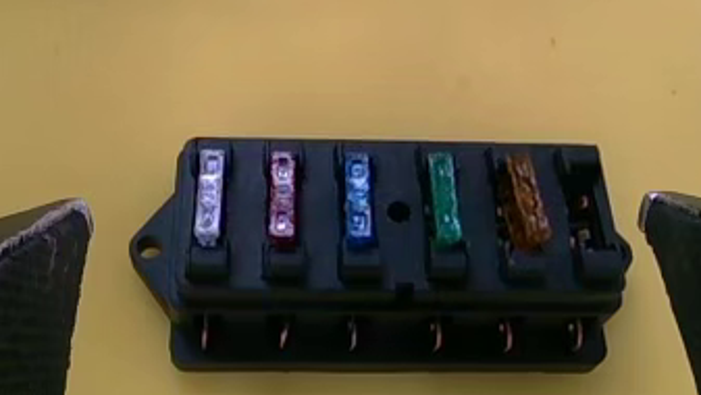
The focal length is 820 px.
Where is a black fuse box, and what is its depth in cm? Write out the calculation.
Position in the image: (483, 271)
Edges: (132, 253), (631, 256)
Span in the image = √((631 − 132)² + (256 − 253)²) = 499 px
Real span ≈ 10.8 cm
Depth = focal length × real span ÷ span in the image = 820 × 10.8 ÷ 499 = 17.7 cm
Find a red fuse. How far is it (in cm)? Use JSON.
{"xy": [283, 167], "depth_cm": 17.3}
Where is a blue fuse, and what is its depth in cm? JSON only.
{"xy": [358, 161], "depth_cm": 17.5}
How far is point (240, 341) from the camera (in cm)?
17.2
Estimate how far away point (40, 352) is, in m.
0.084
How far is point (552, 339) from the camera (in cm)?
17.7
